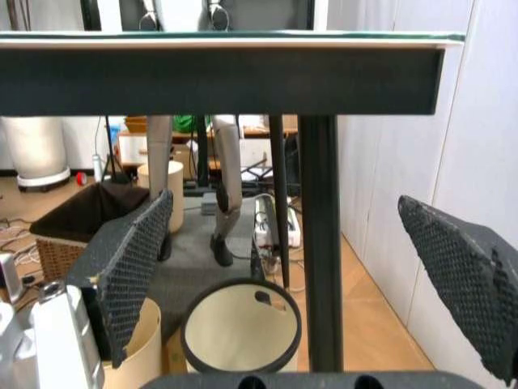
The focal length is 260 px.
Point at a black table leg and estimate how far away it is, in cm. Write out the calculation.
Location: (323, 243)
Opposite edges: (305, 244), (339, 243)
Apparent span = sqrt((339 - 305)^2 + (244 - 243)^2) = 34 px
Physical span: about 4.3 cm
Distance = focal length * physical span / apparent span = 260 * 4.3 / 34 = 32.9 cm
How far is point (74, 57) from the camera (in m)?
0.206
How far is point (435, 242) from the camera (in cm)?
9.7
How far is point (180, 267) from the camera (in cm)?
122.9
